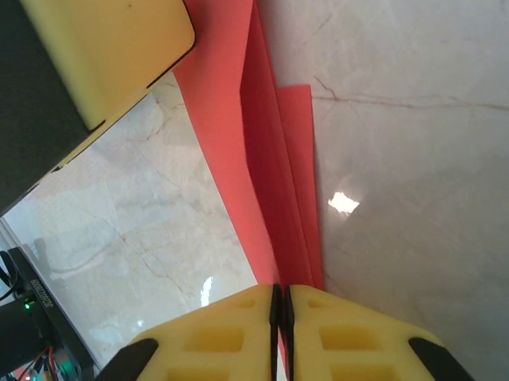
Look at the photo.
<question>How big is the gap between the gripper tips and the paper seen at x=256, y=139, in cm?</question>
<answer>Roughly 4.5 cm.</answer>
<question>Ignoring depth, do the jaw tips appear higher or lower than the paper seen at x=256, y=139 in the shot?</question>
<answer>Lower.</answer>
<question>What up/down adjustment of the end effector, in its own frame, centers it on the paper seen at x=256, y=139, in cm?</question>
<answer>Up 3.8 cm.</answer>
